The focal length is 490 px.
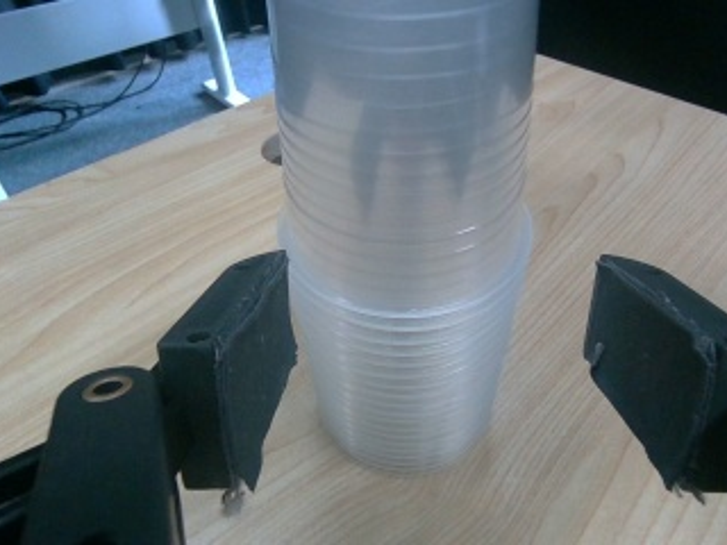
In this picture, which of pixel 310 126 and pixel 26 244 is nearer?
pixel 310 126

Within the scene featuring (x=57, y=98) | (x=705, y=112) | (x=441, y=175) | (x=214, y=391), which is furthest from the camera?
(x=57, y=98)

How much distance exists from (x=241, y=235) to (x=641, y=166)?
255 mm

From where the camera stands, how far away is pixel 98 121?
165.6cm

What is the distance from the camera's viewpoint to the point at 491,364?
14.9cm

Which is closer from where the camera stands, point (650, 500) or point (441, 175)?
point (441, 175)

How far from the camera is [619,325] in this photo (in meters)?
0.090

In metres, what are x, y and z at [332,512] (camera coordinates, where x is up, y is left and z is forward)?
(-0.084, 0.011, 0.173)

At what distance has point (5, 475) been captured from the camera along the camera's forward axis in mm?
63

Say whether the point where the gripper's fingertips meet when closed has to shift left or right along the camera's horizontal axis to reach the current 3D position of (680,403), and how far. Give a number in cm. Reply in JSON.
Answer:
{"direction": "right", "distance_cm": 3.2}

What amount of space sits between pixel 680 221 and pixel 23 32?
5.091 ft

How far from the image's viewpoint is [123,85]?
1826 mm

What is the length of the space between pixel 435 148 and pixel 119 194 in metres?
0.279

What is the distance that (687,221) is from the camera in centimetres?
26.9

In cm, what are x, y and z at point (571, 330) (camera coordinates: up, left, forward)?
(-2.7, -9.6, 22.1)

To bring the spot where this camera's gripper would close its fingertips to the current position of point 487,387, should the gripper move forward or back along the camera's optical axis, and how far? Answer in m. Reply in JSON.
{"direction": "forward", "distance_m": 0.047}

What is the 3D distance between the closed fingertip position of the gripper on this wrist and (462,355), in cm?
2.6

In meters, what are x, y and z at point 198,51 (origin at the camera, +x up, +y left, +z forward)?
(0.888, 0.657, 2.004)

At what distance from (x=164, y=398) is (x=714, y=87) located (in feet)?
4.031

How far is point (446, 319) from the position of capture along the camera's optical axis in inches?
4.62

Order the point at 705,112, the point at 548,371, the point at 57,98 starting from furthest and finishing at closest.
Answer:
the point at 57,98
the point at 705,112
the point at 548,371

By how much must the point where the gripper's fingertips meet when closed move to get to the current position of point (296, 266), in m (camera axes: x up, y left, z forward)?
(0.008, 0.035, 0.018)

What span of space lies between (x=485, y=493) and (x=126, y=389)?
0.471ft

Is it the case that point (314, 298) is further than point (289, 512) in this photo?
No

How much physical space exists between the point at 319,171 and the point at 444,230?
0.030 m

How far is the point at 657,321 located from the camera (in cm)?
7.8

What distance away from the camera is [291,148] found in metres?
0.110
